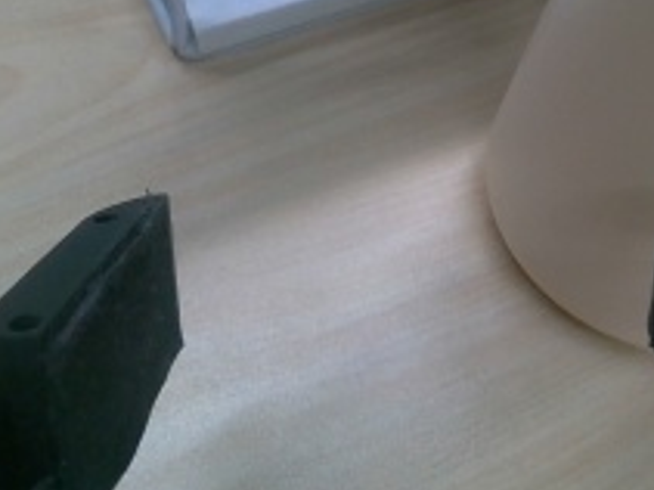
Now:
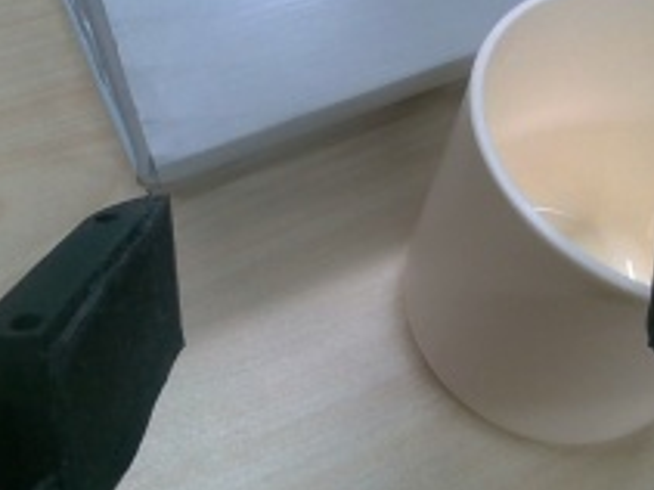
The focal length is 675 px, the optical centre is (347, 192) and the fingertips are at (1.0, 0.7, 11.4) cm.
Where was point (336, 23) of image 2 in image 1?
out of view
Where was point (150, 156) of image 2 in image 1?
[189, 24]
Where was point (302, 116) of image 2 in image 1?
out of view
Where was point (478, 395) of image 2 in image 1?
[576, 300]
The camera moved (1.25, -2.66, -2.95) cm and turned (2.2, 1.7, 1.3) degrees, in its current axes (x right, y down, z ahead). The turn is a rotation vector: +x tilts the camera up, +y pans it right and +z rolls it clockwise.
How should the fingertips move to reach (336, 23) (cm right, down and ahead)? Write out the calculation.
Match in image 1: out of view, so can't triangulate
Estimated depth ≈ 24.5 cm
Right of the camera = (x - centre x) × depth / focal length = (336 - 347) × 24.5 / 675 = -0.4 cm
Down from the camera = (y - centre y) × depth / focal length = (23 - 192) × 24.5 / 675 = -6.1 cm
From the fingertips = (right, down, depth) - fingertips = (-0.4, -6.1, 24.5) - (1.0, 0.7, 11.4) = (-1.4, -6.8, 13.1) cm
Is that point where the fingertips would close? no
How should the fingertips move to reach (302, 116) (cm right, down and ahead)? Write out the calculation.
Match in image 1: out of view, so can't triangulate
Estimated depth ≈ 22.1 cm
Right of the camera = (x - centre x) × depth / focal length = (302 - 347) × 22.1 / 675 = -1.5 cm
Down from the camera = (y - centre y) × depth / focal length = (116 - 192) × 22.1 / 675 = -2.5 cm
From the fingertips = (right, down, depth) - fingertips = (-1.5, -2.5, 22.1) - (1.0, 0.7, 11.4) = (-2.5, -3.2, 10.7) cm
Is that point where the fingertips would close? no
